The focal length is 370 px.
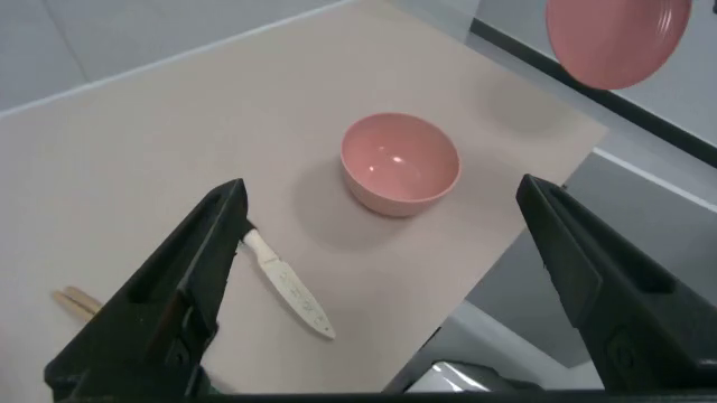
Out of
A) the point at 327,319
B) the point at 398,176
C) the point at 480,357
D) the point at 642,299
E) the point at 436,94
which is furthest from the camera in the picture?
the point at 480,357

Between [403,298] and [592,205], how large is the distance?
1.630 ft

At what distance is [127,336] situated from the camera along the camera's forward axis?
70mm

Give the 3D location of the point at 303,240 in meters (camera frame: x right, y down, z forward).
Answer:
(-0.065, 0.041, 0.438)

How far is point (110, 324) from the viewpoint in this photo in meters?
0.072

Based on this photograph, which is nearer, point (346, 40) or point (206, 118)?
point (206, 118)

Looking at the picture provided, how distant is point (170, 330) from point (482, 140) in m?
0.597

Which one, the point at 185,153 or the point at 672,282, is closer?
the point at 672,282

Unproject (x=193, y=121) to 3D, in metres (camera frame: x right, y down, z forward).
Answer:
(-0.240, -0.123, 0.536)

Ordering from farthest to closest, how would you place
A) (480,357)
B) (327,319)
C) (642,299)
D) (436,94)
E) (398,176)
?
1. (480,357)
2. (436,94)
3. (398,176)
4. (327,319)
5. (642,299)

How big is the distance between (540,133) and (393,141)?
0.305 meters

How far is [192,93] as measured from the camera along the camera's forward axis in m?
0.573

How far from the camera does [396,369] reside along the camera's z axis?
1.184 feet

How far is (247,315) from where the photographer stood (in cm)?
37.5

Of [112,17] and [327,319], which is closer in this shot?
[327,319]

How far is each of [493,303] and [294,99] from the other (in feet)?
2.879

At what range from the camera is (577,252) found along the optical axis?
0.312 feet

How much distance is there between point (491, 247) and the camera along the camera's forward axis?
0.469 meters

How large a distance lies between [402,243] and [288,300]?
15.6 centimetres

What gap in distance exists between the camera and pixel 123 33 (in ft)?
1.757

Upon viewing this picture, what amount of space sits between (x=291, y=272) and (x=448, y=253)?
7.58 inches

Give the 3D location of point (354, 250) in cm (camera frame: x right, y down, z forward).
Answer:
(-0.3, 5.3, 43.8)

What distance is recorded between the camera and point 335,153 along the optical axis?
21.02 inches
